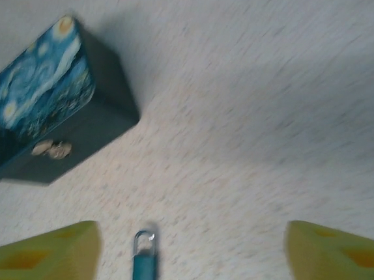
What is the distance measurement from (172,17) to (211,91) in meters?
0.121

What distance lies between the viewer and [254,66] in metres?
0.248

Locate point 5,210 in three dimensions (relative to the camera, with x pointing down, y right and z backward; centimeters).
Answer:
(9.8, -25.5, -35.7)

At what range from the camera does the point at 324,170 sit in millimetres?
198

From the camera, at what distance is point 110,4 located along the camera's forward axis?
376mm

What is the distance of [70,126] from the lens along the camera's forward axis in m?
0.247

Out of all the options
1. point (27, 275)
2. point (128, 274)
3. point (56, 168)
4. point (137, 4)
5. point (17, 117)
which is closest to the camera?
point (27, 275)

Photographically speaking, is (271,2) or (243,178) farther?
(271,2)

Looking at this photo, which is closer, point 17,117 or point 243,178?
point 243,178

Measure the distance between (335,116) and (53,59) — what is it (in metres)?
0.276

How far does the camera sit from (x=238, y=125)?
9.42 inches

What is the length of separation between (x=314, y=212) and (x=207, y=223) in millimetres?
89

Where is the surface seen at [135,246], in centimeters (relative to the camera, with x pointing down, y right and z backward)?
(10.6, -5.1, -25.2)

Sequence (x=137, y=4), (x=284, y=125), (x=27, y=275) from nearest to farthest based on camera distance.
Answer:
(x=27, y=275)
(x=284, y=125)
(x=137, y=4)

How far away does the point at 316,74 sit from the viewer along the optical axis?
0.721 ft

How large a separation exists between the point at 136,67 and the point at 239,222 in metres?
0.218

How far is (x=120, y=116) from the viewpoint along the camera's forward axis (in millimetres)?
266

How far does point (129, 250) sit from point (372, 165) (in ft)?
0.740

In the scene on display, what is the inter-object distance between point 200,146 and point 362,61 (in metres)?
0.156

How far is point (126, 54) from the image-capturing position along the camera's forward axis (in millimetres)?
331

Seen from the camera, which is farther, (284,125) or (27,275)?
(284,125)

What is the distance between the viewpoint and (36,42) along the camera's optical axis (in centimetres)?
29.1

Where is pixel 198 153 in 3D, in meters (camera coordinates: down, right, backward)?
(0.013, 0.011, -0.250)
